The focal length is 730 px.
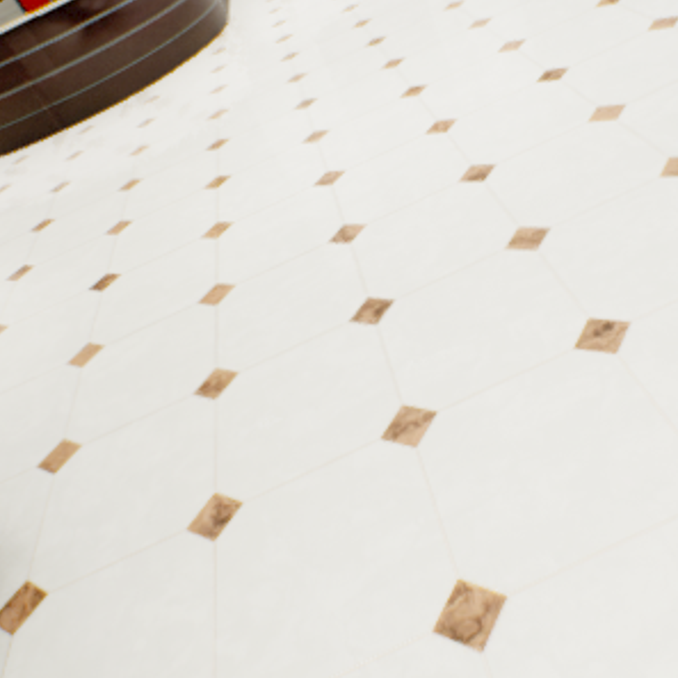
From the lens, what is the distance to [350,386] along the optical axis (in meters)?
2.89

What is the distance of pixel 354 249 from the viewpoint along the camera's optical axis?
3.66 m

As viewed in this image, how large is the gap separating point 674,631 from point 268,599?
46.5 inches

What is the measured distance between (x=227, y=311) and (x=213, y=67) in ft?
16.0

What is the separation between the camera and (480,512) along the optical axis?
2200 millimetres

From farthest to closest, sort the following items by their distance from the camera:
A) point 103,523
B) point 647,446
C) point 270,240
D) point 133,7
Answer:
point 133,7
point 270,240
point 103,523
point 647,446

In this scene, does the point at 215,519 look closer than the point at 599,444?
No

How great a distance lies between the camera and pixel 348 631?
2.13 meters

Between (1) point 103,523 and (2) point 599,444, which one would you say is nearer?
(2) point 599,444

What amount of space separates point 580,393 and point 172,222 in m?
3.32

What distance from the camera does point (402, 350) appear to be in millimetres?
2914

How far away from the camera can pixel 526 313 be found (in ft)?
9.01

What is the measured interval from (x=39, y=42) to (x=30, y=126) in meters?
0.92

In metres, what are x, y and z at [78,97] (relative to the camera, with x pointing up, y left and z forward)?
(2.61, 2.72, 7.98)

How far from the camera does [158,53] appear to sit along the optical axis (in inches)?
321

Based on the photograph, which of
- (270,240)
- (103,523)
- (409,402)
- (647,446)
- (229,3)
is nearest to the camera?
(647,446)

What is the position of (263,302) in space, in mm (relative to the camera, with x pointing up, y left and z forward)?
(192, 350, 3654)

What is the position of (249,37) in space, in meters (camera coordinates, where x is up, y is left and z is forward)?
(3.40, 0.97, 8.10)

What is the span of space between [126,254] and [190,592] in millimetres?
2827

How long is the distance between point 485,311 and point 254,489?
109 cm

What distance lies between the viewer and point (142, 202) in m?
5.45

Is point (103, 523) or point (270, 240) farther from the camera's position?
point (270, 240)

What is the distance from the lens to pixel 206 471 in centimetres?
290
